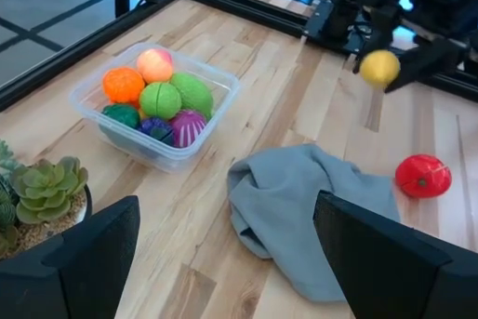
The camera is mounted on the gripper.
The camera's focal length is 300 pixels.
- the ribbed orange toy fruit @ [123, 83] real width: 5.1 centimeters
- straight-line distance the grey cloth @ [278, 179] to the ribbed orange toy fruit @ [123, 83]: 21.8 centimeters
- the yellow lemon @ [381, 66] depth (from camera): 35.8 centimeters
